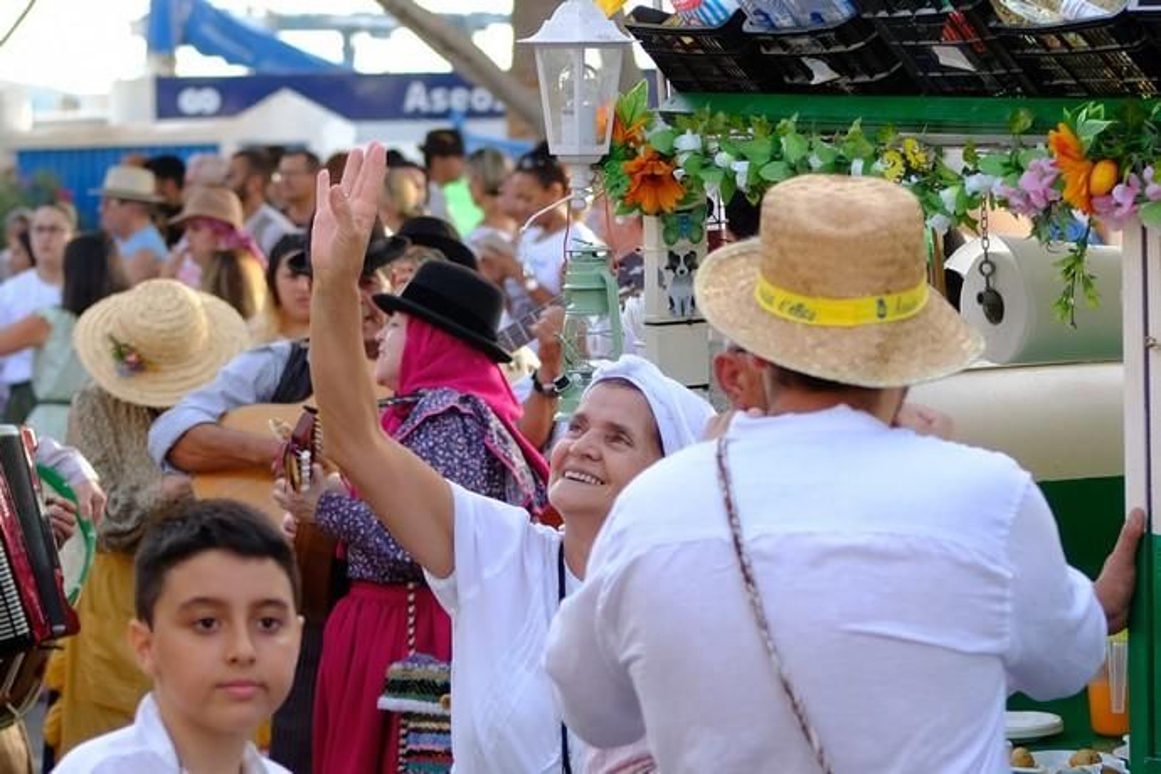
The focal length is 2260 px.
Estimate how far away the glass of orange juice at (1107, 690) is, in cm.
511.3
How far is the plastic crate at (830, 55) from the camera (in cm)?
486.3
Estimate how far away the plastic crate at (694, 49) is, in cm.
520.7
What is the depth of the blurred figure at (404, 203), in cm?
1205.5
